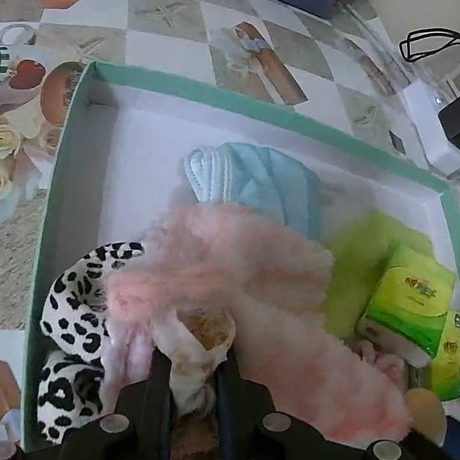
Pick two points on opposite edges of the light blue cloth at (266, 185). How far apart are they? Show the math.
True span: about 7.6 cm
Edges: (185, 157), (321, 204)
Span in the image = sqrt((321 - 185)^2 + (204 - 157)^2) = 144 px
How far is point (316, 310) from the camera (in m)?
0.15
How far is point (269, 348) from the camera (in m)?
0.11
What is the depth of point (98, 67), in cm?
15.9
